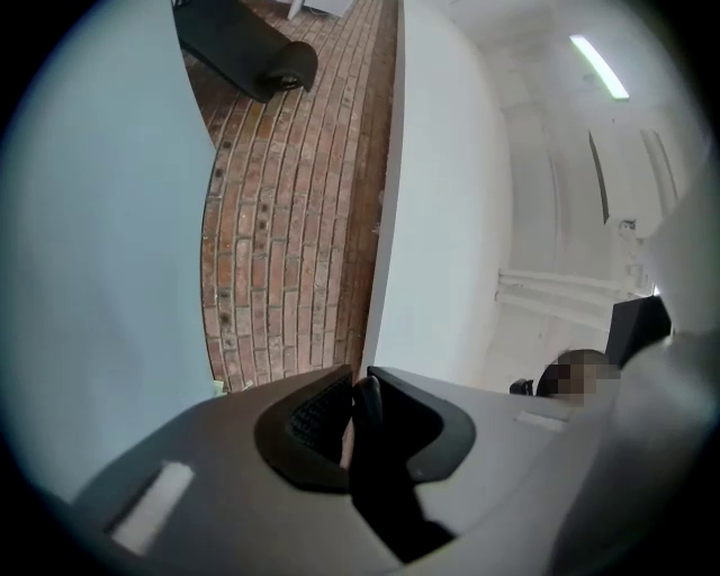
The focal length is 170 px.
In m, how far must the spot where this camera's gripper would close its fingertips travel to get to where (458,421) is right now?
0.068

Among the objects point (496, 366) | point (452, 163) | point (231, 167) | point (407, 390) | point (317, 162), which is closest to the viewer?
point (407, 390)

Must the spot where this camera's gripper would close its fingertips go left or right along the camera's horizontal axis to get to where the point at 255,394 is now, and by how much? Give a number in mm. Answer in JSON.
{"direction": "left", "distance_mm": 56}

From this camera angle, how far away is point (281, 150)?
0.498 metres

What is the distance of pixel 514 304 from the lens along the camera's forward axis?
1222mm

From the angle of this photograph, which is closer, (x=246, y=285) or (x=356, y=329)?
(x=246, y=285)

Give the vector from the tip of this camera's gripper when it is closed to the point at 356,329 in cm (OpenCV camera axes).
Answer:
(-2.7, 15.7, 69.7)

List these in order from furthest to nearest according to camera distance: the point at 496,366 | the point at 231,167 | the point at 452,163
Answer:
the point at 496,366 > the point at 452,163 > the point at 231,167

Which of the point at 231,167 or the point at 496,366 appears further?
the point at 496,366

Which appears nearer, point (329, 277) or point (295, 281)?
point (295, 281)

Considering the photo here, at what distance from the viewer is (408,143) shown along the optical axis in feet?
1.953

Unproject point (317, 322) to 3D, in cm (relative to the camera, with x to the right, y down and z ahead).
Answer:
(-18.0, 15.7, 70.4)

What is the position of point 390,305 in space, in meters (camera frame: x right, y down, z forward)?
(0.128, 0.082, 0.693)

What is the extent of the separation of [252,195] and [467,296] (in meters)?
1.269

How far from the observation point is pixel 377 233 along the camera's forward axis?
762 mm

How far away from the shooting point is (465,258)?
0.922 m

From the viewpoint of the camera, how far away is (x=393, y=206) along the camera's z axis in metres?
0.643

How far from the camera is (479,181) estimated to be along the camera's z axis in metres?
0.916

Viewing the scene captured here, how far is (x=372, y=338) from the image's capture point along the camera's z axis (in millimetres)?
733

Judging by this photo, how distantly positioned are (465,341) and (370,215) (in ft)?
3.729

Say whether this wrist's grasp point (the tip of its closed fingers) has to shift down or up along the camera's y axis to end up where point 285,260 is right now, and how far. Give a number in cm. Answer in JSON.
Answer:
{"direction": "up", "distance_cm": 14.6}

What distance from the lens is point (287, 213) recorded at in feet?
1.849

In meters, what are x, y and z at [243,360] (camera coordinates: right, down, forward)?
(-0.466, 0.301, 0.571)

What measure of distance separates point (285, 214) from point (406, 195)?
479 millimetres

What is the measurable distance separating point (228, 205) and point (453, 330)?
1.314 m

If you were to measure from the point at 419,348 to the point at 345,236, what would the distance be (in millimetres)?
672

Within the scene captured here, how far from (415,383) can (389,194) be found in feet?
2.399
